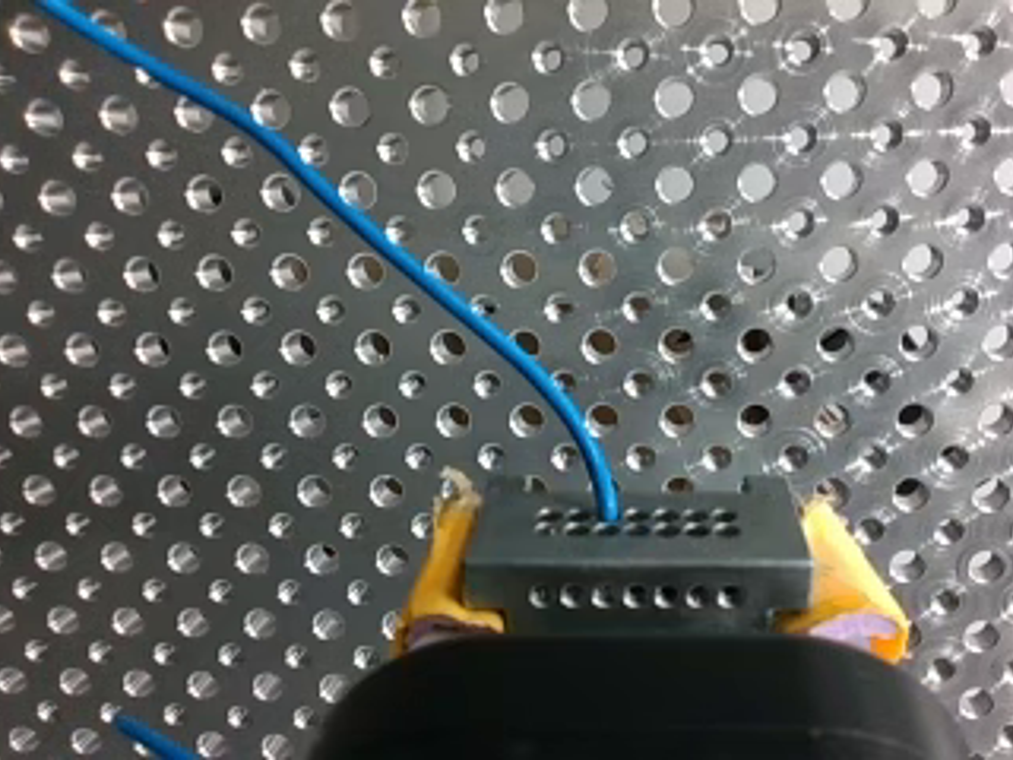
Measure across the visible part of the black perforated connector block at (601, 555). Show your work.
Real size ~ 4.0 cm
Endpoints: (466, 555), (808, 555)
Size in pixels = 808 - 466 = 342 px
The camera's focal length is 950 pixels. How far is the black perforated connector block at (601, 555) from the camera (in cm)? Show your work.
Distance from the camera = focal length * real size / size in pixels = 950 * 4.0 / 342 = 11.1 cm
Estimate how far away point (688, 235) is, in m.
0.237
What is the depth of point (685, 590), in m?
0.110
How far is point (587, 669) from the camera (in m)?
0.080
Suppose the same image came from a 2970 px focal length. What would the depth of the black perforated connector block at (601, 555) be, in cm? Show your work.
Distance from the camera = focal length * real size / size in pixels = 2970 * 4.0 / 342 = 34.7 cm
